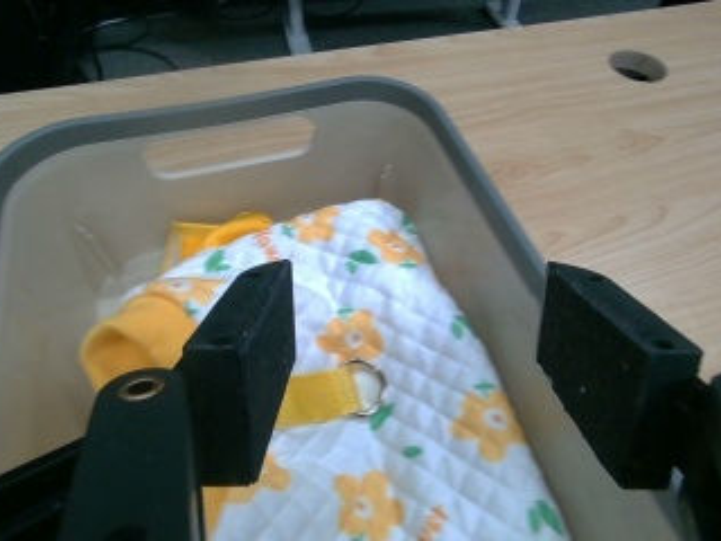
Query: Which is nearer to the camera, would you say: the garment at (402,327) or the spot at (345,131)?
Result: the garment at (402,327)
Query: how far is the garment at (402,327) from the basket at (233,107) in real life
Give it in inches. A rough figure will do. Say it as you would aloud.
Result: five inches
Query: depth of the spot at (57,95) relative to the spot at (1,165), how much more
Give it in inches. A rough figure will do. Say it as you would aloud.
Result: six inches
Query: From the camera, how far is the basket at (233,107) in inches? A rough figure will do. Say it as you would aloud.
Result: nine inches
Query: Estimate how far the spot at (361,41) lies from the spot at (149,357) in the physical scene. Give it in inches. A rough figure will do. Say it as you would aloud.
Result: sixty-four inches
Query: Find the depth of the spot at (55,116). Give it in inches. A rough figure will do. Say it as you would aloud.
Result: fourteen inches
